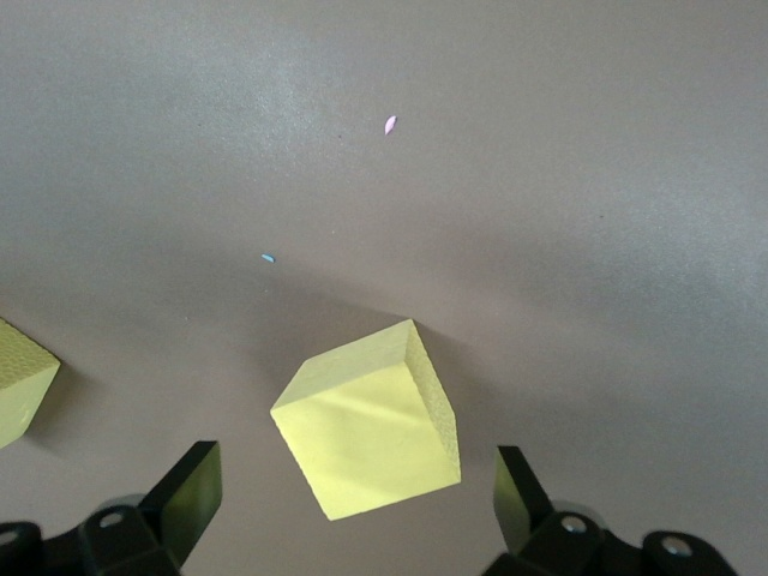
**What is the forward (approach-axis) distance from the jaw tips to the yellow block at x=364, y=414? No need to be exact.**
Close to 3 centimeters.

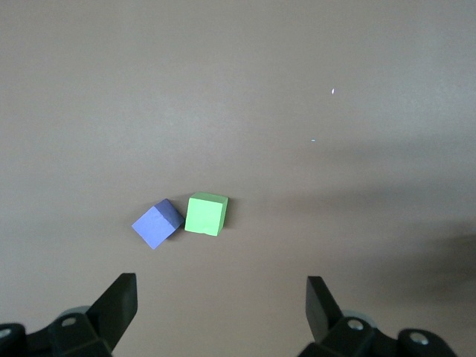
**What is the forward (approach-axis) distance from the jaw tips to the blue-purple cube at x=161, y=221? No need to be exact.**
Close to 35 centimeters.

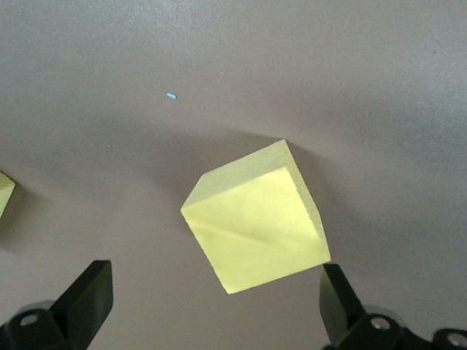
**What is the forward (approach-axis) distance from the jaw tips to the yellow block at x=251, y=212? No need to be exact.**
Close to 3 centimeters.

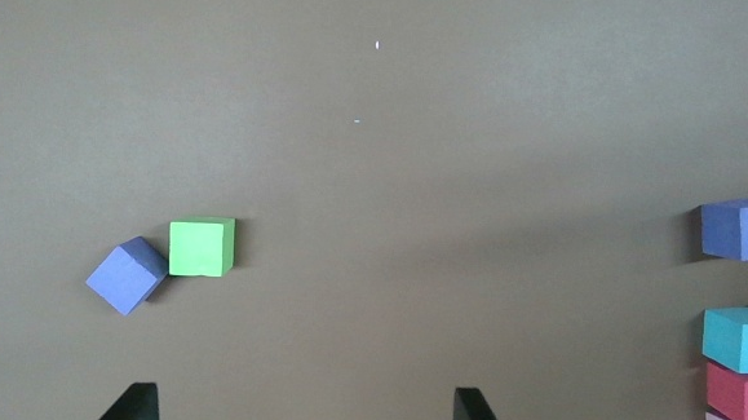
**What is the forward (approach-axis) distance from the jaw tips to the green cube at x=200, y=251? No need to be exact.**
Close to 40 centimeters.

